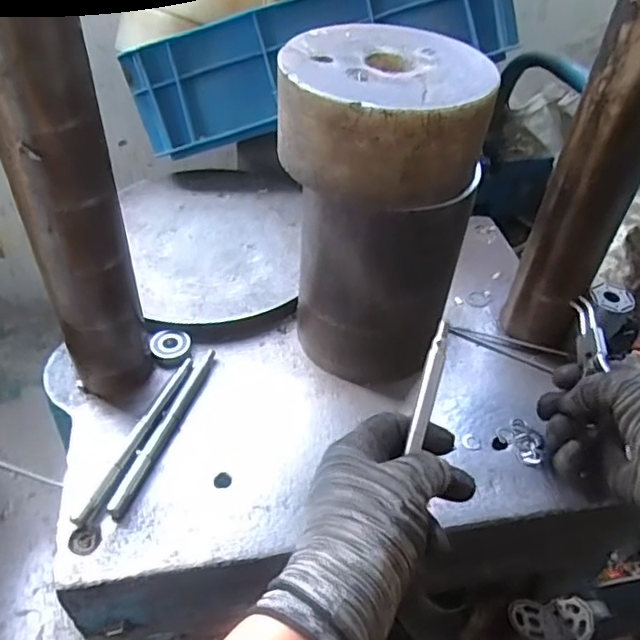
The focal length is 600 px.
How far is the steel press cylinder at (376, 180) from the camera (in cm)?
48.3
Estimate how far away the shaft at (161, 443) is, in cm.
48.1
